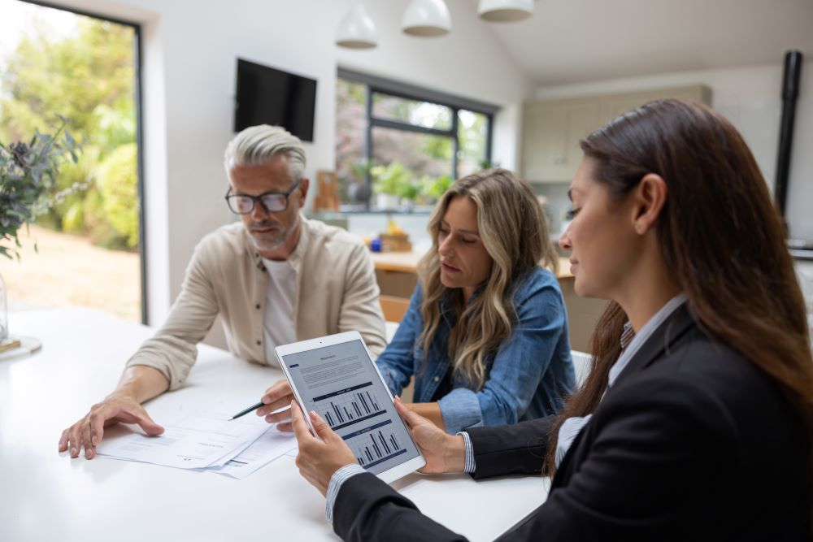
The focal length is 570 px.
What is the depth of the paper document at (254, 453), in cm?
111.5
